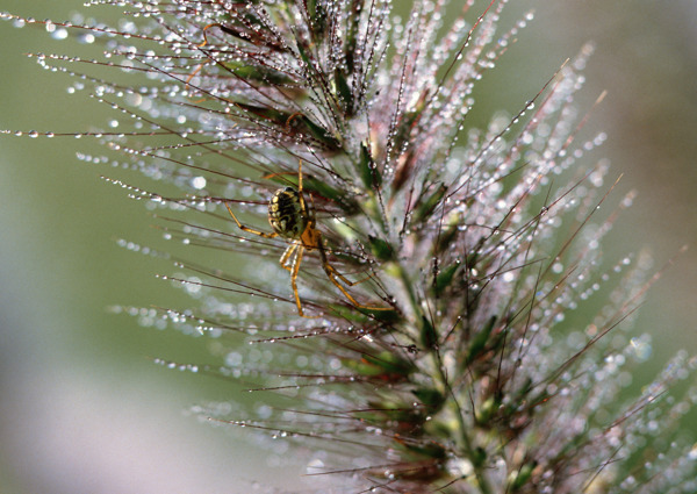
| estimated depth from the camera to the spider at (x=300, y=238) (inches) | 3.1 |
